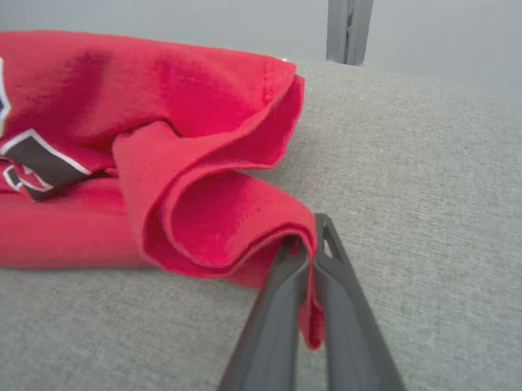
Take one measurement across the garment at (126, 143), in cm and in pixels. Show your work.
Physical size: about 10.3 cm
Opposite edges: (117, 265), (134, 38)
Size in pixels = sqrt((134 - 117)^2 + (265 - 38)^2) = 228 px
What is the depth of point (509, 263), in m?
0.134
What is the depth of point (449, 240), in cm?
14.1
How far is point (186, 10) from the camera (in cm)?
57.3
